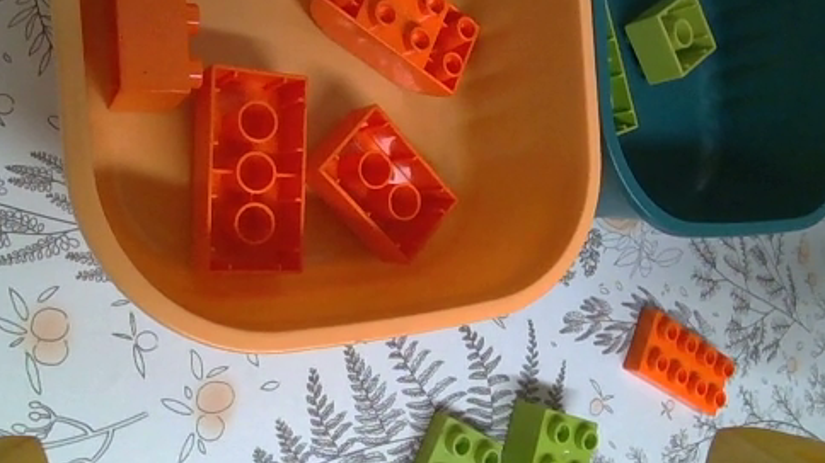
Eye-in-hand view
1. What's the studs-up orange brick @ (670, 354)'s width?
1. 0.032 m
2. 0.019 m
1
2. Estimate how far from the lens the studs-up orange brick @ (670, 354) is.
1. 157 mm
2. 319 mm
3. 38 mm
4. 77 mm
2
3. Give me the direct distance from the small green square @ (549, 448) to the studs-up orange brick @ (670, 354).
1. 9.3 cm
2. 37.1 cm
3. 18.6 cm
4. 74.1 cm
1
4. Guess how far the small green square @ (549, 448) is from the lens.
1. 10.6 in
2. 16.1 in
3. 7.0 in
1
